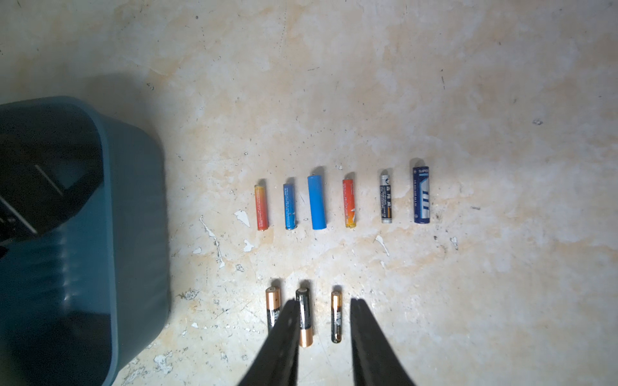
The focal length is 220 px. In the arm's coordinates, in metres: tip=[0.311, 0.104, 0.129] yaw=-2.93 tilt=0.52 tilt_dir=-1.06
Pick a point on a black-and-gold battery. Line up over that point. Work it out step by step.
Black-and-gold battery: pixel (303, 299)
Spot straight below the gripper: (336, 248)
Error right in the image ≈ -0.030 m
Error up in the image ≈ -0.045 m
Image right, in the arm's axes = (cos(yaw), sin(yaw)) = (cos(-2.93), sin(-2.93)) = (-0.978, -0.210)
Image up, in the arm's axes = (-sin(yaw), cos(yaw)) = (0.210, -0.978)
Move = error right × image right + error up × image up = -0.030 × (-0.978, -0.210) + (-0.045) × (0.210, -0.978) = (0.020, 0.050) m
Goal = tip + move = (0.311, 0.104) + (0.020, 0.050) = (0.331, 0.154) m
Length of the move = √(0.020² + 0.050²) = 0.054 m
Lined up to begin with (within 0.02 m)? 0.054 ≥ 0.02, so no
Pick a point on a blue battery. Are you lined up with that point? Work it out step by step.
Blue battery: pixel (316, 197)
Spot straight below the gripper: (336, 248)
Error right in the image ≈ -0.018 m
Error up in the image ≈ 0.047 m
Image right, in the arm's axes = (cos(yaw), sin(yaw)) = (cos(-2.93), sin(-2.93)) = (-0.978, -0.210)
Image up, in the arm's axes = (-sin(yaw), cos(yaw)) = (0.210, -0.978)
Move = error right × image right + error up × image up = -0.018 × (-0.978, -0.210) + 0.047 × (0.210, -0.978) = (0.027, -0.042) m
Goal = tip + move = (0.311, 0.104) + (0.027, -0.042) = (0.338, 0.062) m
Length of the move = √(0.027² + (-0.042)²) = 0.050 m
Lined up (within 0.02 m)? 0.050 ≥ 0.02, so no
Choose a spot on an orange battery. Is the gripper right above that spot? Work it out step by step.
Orange battery: pixel (348, 182)
Spot straight below the gripper: (336, 248)
Error right in the image ≈ 0.013 m
Error up in the image ≈ 0.060 m
Image right, in the arm's axes = (cos(yaw), sin(yaw)) = (cos(-2.93), sin(-2.93)) = (-0.978, -0.210)
Image up, in the arm's axes = (-sin(yaw), cos(yaw)) = (0.210, -0.978)
Move = error right × image right + error up × image up = 0.013 × (-0.978, -0.210) + 0.060 × (0.210, -0.978) = (0.000, -0.061) m
Goal = tip + move = (0.311, 0.104) + (0.000, -0.061) = (0.311, 0.043) m
Length of the move = √(0.000² + (-0.061)²) = 0.061 m
Lined up (within 0.02 m)? 0.061 ≥ 0.02, so no
